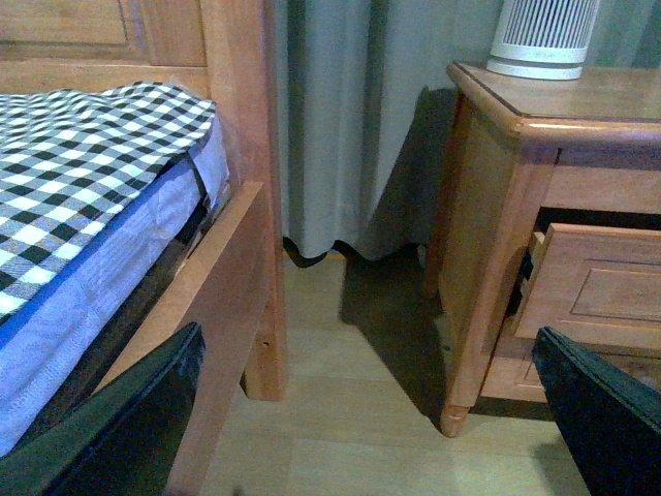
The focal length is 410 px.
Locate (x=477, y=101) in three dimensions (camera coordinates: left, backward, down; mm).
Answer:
(-180, -500, -186)

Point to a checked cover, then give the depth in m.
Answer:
[83,155], 0.268 m

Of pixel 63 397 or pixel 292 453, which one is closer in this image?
pixel 63 397

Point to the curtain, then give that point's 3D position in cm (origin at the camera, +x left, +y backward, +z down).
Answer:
(341, 115), at (-2.3, -83.3, -28.0)

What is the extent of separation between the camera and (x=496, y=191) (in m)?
0.45

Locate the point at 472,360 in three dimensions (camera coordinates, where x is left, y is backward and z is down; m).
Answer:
(-0.183, -0.529, 0.137)

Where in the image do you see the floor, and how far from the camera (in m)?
[351, 414], 0.666 m

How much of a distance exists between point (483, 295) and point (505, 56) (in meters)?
0.37

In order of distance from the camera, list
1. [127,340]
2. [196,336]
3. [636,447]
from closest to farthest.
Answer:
[636,447]
[196,336]
[127,340]

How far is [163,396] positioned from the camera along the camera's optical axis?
8.2 cm

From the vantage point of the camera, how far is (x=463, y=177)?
629mm

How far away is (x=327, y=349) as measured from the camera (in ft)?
2.58

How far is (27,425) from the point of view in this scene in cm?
18.3

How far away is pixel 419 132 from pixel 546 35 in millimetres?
307

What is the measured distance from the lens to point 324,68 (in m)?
0.75

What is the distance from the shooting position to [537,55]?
22.43 inches

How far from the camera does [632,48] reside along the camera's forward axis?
0.71 m

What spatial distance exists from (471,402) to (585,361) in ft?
1.75

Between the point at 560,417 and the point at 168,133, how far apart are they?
329 millimetres

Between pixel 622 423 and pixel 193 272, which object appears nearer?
pixel 622 423
